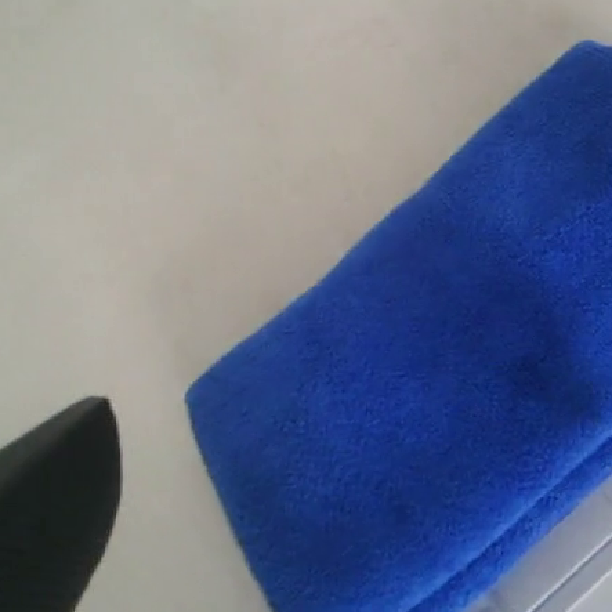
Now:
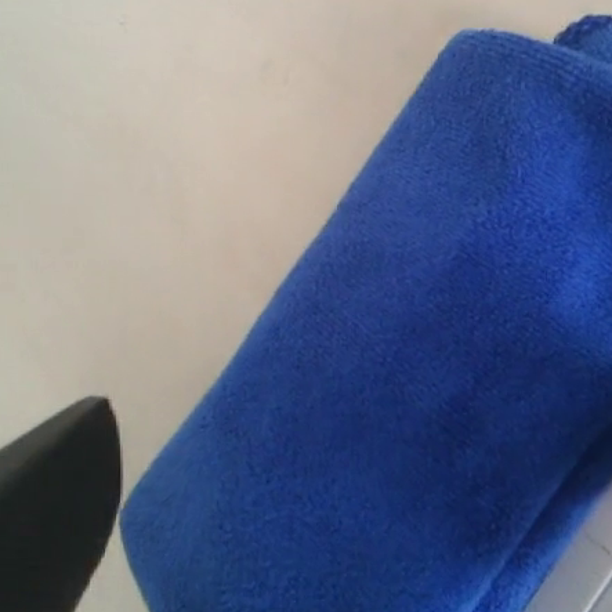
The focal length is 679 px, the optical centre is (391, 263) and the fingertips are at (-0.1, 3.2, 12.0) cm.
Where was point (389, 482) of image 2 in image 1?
[455, 415]
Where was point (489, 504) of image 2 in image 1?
[540, 450]
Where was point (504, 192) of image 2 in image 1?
[605, 194]
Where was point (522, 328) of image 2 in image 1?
[598, 312]
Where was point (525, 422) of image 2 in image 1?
[584, 389]
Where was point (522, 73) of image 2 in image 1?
out of view
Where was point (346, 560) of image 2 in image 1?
[404, 469]
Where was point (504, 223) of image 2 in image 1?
[599, 220]
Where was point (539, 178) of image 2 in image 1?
out of view
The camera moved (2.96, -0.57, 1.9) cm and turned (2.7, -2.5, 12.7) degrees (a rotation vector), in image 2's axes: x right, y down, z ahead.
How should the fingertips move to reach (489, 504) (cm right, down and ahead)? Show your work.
Match in image 1: (540, 450)
Lens distortion: small
Corrected for the turn = (540, 450) rotated by (-2.7, 2.5, -12.7) degrees = (616, 445)
Parallax in x = 616 - 489 = 127 px
Pixels from centre = 616 - 391 = 225 px
Depth = (focal length * move right - pixels from centre * move ahead) / parallax = (679 * 2.96 - 225 * 1.9) / 127 = (2009.84 - 427.5) / 127 = 1582.34 / 127 = 12.5 cm
Right of the camera = (x - centre x) * depth / focal length = (489 - 391) * 12.5 / 679 = 1.8 cm
Down from the camera = (y - centre y) * depth / focal length = (504 - 263) * 12.5 / 679 = 4.4 cm
Offset = (right, down, depth) - fingertips = (1.8, 4.4, 12.5) - (-0.1, 3.2, 12.0) = (1.9, 1.2, 0.5) cm
Between the fingers? maybe
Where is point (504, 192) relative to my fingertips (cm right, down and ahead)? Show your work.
Match in image 1: (605, 194)
Lens distortion: small
Corrected for the turn = (605, 194) rotated by (-2.7, 2.5, -12.7) degrees = (619, 176)
Parallax in x = 619 - 504 = 115 px
Pixels from centre = 619 - 391 = 228 px
Depth = (focal length * move right - pixels from centre * move ahead) / parallax = (679 * 2.96 - 228 * 1.9) / 115 = (2009.84 - 433.2) / 115 = 1576.64 / 115 = 13.7 cm
Right of the camera = (x - centre x) * depth / focal length = (504 - 391) * 13.7 / 679 = 2.3 cm
Down from the camera = (y - centre y) * depth / focal length = (192 - 263) * 13.7 / 679 = -1.4 cm
Offset = (right, down, depth) - fingertips = (2.3, -1.4, 13.7) - (-0.1, 3.2, 12.0) = (2.4, -4.6, 1.7) cm
Between the fingers? no
